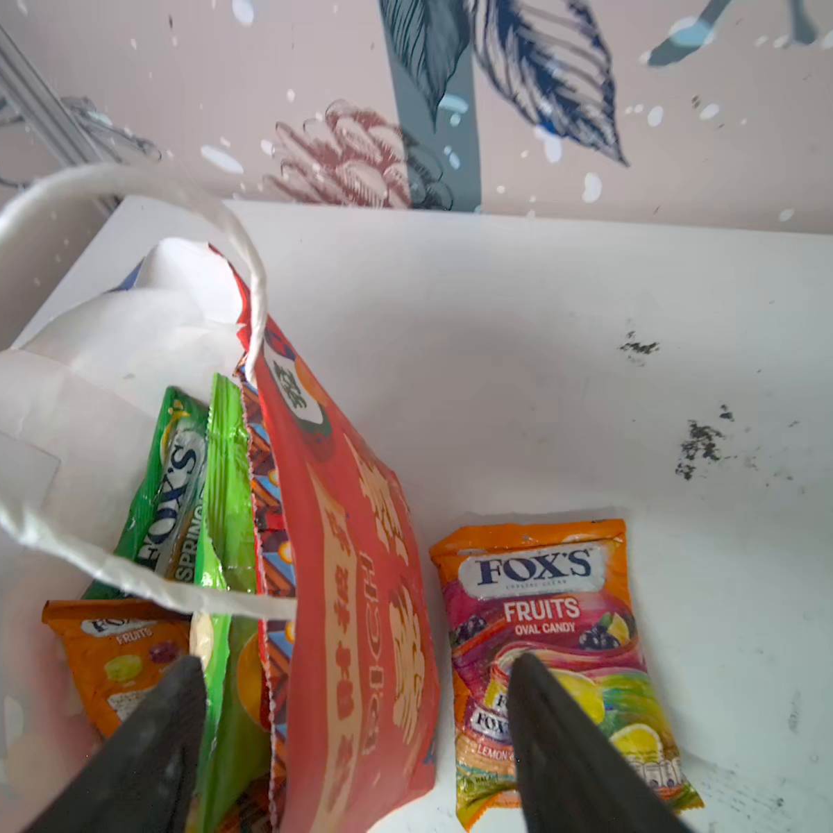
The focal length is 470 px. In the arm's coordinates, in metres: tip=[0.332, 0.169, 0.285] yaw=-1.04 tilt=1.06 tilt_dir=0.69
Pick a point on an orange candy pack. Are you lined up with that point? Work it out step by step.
Orange candy pack: pixel (536, 594)
Spot straight below the gripper: (461, 709)
Gap right in the image ≈ 0.057 m
Gap up in the image ≈ 0.059 m
Image right, in the arm's axes = (cos(yaw), sin(yaw)) = (cos(-1.04), sin(-1.04)) = (0.506, -0.862)
Image up, in the arm's axes = (-sin(yaw), cos(yaw)) = (0.862, 0.506)
Move = gap right × image right + gap up × image up = 0.057 × (0.506, -0.862) + 0.059 × (0.862, 0.506) = (0.080, -0.019) m
Goal = tip + move = (0.332, 0.169) + (0.080, -0.019) = (0.412, 0.150) m
Distance to move = √(0.080² + (-0.019)²) = 0.082 m
Lined up (within 0.02 m)? 0.082 ≥ 0.02, so no
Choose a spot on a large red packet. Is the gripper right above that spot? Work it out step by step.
Large red packet: pixel (351, 661)
Spot straight below the gripper: (461, 709)
Gap right in the image ≈ -0.016 m
Gap up in the image ≈ 0.009 m
Image right, in the arm's axes = (cos(yaw), sin(yaw)) = (cos(-1.04), sin(-1.04)) = (0.506, -0.862)
Image up, in the arm's axes = (-sin(yaw), cos(yaw)) = (0.862, 0.506)
Move = gap right × image right + gap up × image up = -0.016 × (0.506, -0.862) + 0.009 × (0.862, 0.506) = (0.000, 0.018) m
Goal = tip + move = (0.332, 0.169) + (0.000, 0.018) = (0.332, 0.187) m
Distance to move = √(0.000² + 0.018²) = 0.018 m
Lined up (within 0.02 m)? 0.018 < 0.02, so yes
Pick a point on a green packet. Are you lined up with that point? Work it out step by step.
Green packet: pixel (161, 530)
Spot straight below the gripper: (461, 709)
Gap right in the image ≈ -0.149 m
Gap up in the image ≈ 0.084 m
Image right, in the arm's axes = (cos(yaw), sin(yaw)) = (cos(-1.04), sin(-1.04)) = (0.506, -0.862)
Image up, in the arm's axes = (-sin(yaw), cos(yaw)) = (0.862, 0.506)
Move = gap right × image right + gap up × image up = -0.149 × (0.506, -0.862) + 0.084 × (0.862, 0.506) = (-0.003, 0.171) m
Goal = tip + move = (0.332, 0.169) + (-0.003, 0.171) = (0.329, 0.340) m
Distance to move = √((-0.003)² + 0.171²) = 0.171 m
Lined up (within 0.02 m)? 0.171 ≥ 0.02, so no
